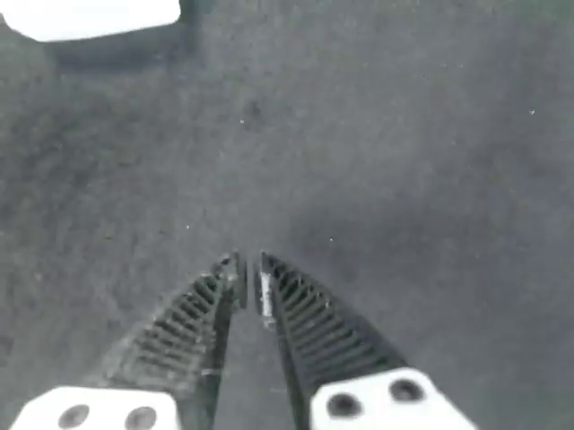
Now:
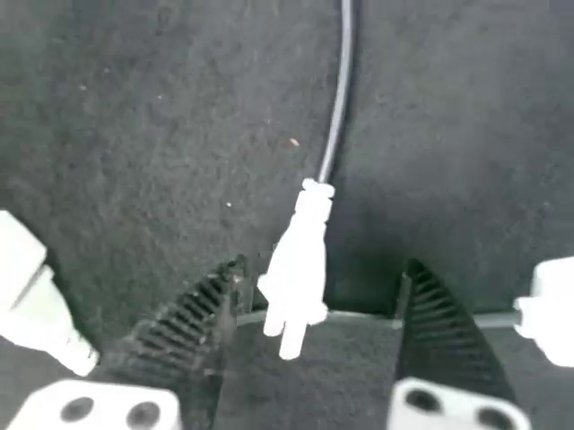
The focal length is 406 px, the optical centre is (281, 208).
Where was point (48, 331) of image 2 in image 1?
out of view
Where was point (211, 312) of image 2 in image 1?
on the gripper
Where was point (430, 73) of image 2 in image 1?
out of view
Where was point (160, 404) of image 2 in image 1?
on the gripper
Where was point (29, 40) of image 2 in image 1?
out of view
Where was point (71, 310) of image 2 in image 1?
out of view
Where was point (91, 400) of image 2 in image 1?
on the gripper
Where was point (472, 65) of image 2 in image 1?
out of view
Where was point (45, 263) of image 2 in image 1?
out of view
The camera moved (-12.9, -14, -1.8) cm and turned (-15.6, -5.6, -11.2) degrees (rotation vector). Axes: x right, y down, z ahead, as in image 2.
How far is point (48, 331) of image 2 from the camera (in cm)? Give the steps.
In image 1: out of view, so can't triangulate
Depth ≈ 13.3 cm
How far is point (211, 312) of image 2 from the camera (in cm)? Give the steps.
In image 1: it moves with the camera, so can't triangulate
Depth ≈ 10.2 cm
